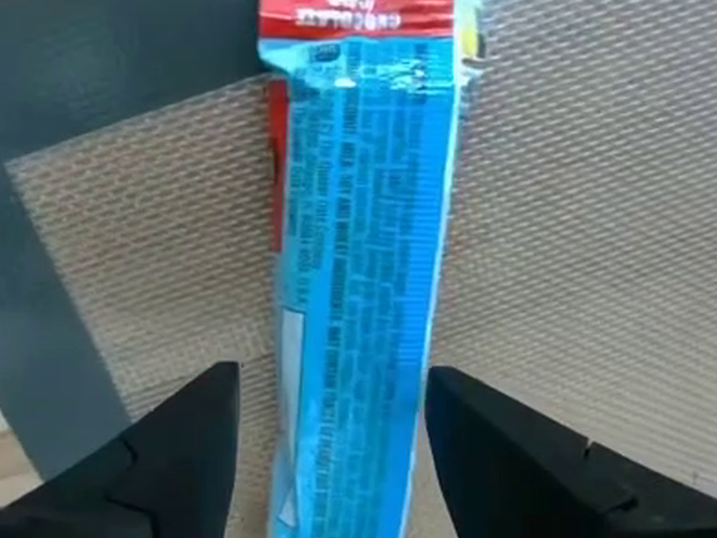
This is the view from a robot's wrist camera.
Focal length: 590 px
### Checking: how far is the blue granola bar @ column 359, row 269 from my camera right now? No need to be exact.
About 4 in.

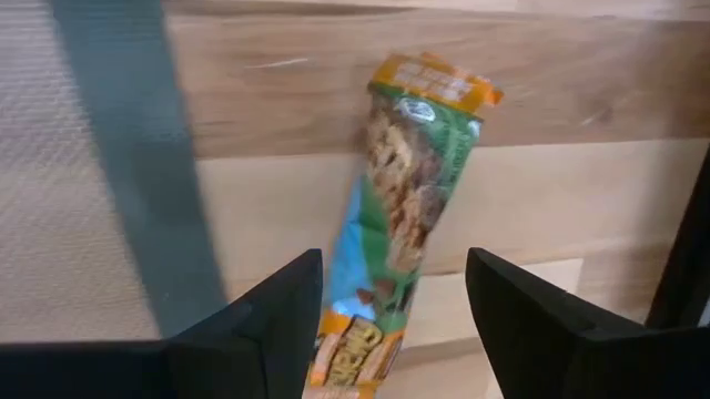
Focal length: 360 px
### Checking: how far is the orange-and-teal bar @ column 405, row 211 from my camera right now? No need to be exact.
About 4 in.

